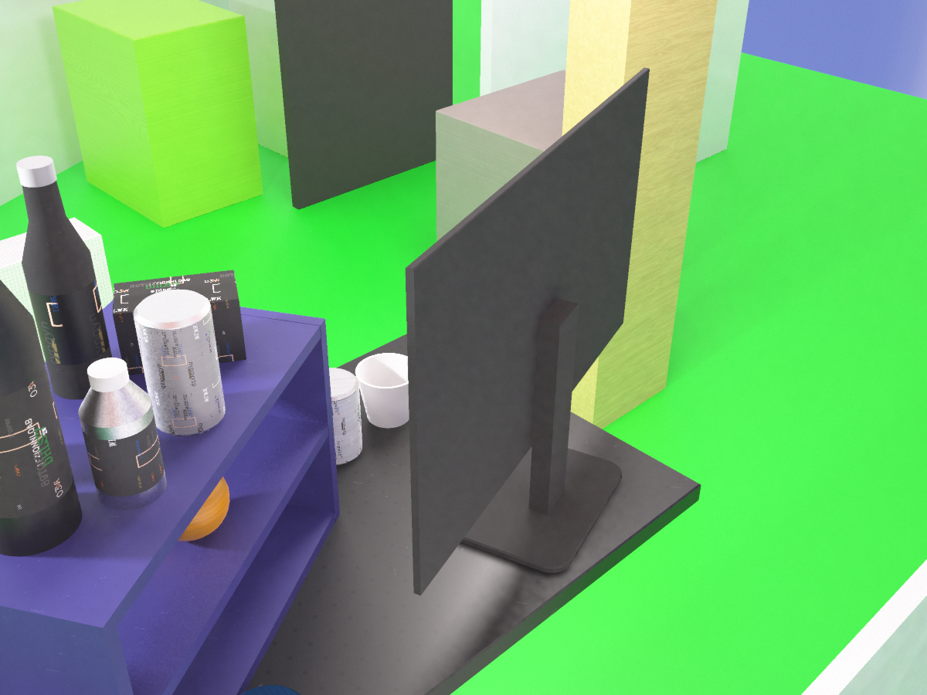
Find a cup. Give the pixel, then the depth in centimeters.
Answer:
(385, 399), 139.6 centimeters

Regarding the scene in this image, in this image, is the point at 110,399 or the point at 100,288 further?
the point at 100,288

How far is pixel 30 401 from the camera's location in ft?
2.511

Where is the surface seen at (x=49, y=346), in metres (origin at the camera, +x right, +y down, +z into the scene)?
(-0.387, -0.001, 0.974)

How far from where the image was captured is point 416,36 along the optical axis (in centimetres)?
396.7

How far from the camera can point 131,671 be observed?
2.928ft

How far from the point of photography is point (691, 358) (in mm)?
3050

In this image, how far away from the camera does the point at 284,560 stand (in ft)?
3.917

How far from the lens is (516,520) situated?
4.139ft

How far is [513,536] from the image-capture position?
1238mm

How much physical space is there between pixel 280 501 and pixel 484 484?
215 millimetres

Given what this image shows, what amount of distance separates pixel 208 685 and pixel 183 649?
0.150 metres

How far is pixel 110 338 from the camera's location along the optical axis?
1096 millimetres

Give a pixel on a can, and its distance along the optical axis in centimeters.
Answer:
(180, 361), 90.7 centimeters

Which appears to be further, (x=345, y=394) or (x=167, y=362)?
(x=345, y=394)

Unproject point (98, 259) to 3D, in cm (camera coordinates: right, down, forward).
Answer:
(-91.5, -22.0, 261.0)

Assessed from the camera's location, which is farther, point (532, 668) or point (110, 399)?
point (532, 668)

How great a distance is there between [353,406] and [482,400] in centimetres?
32.5

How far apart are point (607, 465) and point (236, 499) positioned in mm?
501
